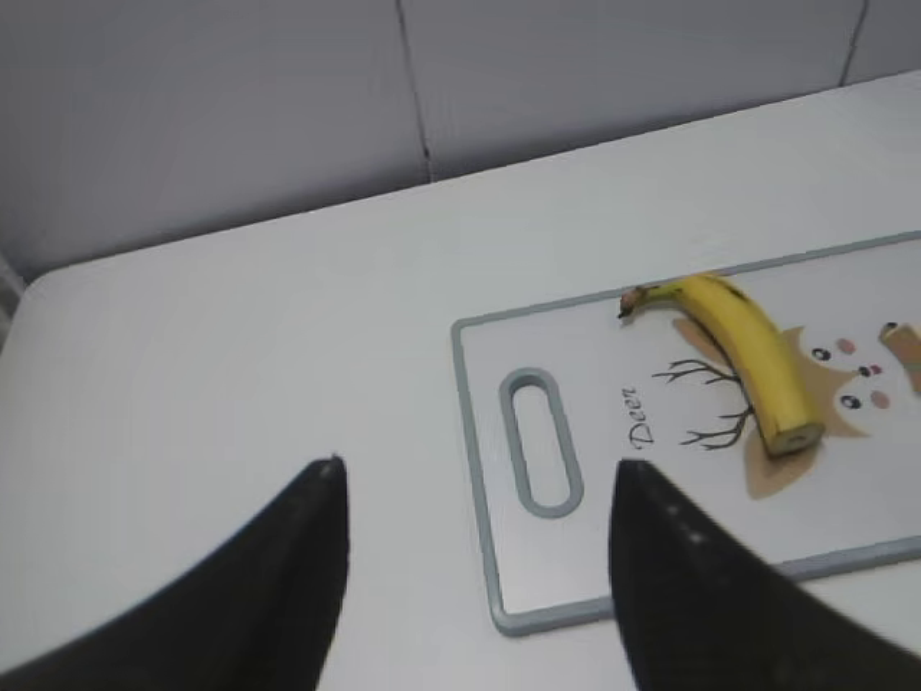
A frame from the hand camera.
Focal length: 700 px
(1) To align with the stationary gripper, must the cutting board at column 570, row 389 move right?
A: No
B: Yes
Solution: A
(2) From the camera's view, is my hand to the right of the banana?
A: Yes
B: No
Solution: B
